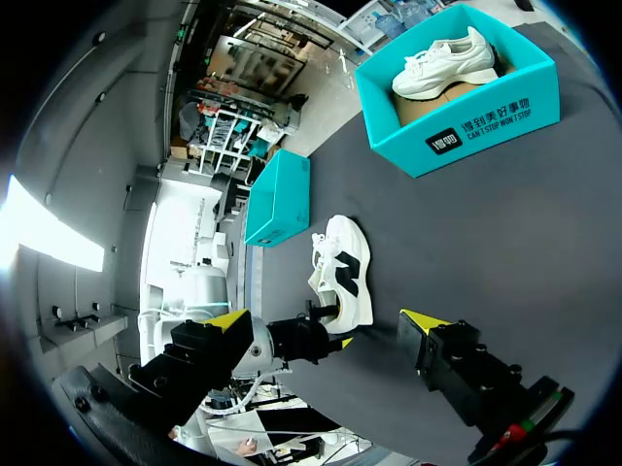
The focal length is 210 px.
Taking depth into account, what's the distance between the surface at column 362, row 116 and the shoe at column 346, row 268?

Approximately 48.1 cm.

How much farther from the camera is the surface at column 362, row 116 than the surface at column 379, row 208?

Approximately 9.6 cm.

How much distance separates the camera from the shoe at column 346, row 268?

Approximately 43.5 cm.

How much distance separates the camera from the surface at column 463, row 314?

Approximately 27.2 cm.

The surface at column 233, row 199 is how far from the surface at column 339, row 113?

Approximately 244.8 cm.

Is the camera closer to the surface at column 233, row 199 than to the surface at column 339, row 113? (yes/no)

No.

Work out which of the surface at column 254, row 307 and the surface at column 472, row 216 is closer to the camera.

The surface at column 472, row 216.

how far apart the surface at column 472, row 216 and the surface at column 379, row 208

Approximately 22.5 cm.

